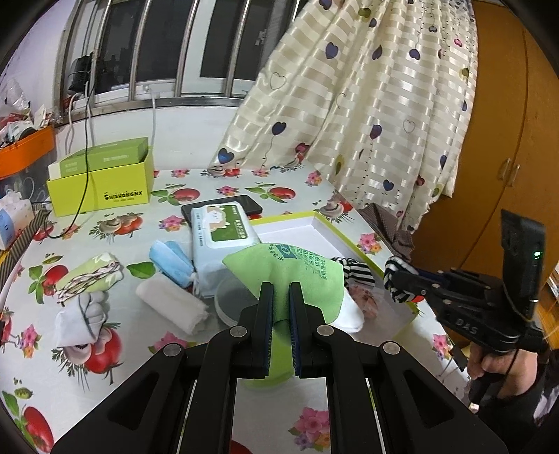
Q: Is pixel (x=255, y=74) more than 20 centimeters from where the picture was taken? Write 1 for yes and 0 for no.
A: 1
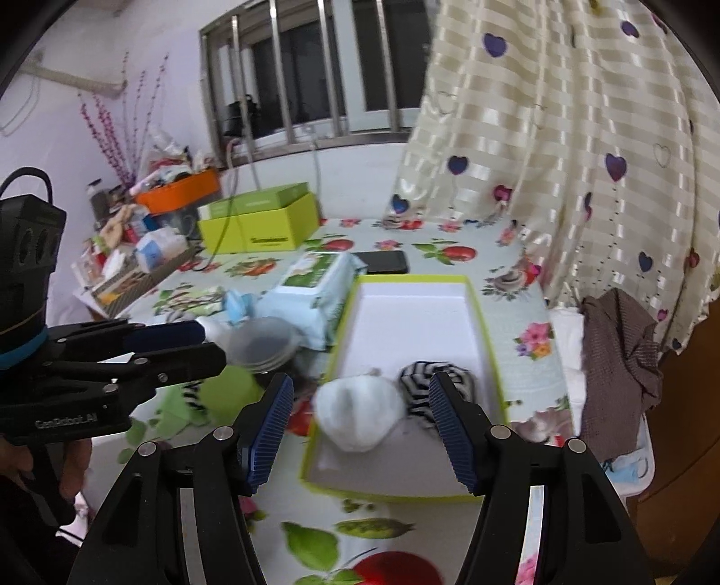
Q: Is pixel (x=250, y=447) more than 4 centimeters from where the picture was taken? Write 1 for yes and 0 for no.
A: 1
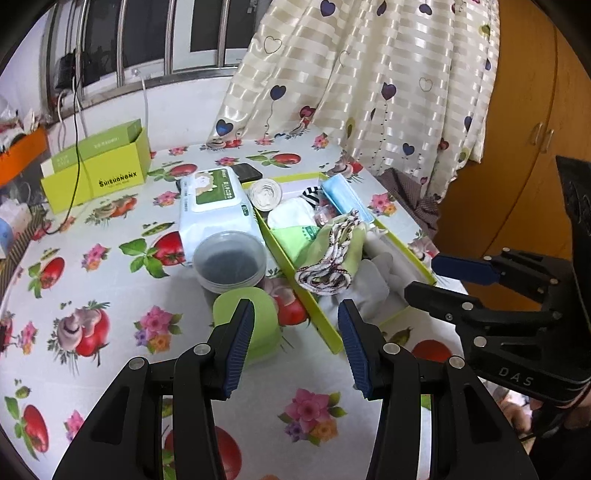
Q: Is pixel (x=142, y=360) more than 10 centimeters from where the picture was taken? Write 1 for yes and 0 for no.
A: 0
